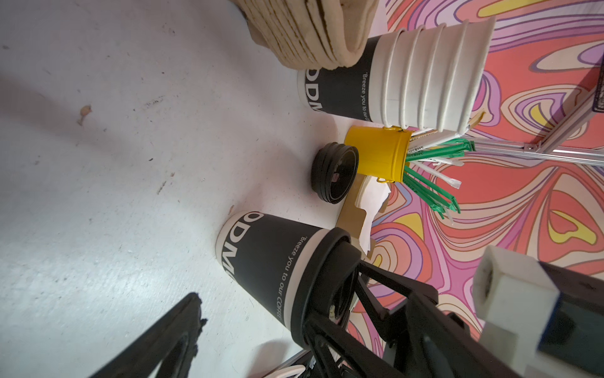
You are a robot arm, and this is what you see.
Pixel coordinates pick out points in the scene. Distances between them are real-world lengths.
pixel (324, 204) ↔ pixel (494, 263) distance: 29.4 centimetres
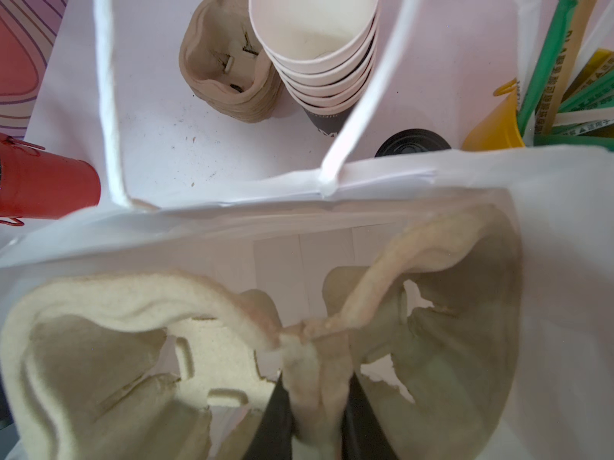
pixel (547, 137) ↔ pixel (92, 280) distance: 31.0 centimetres
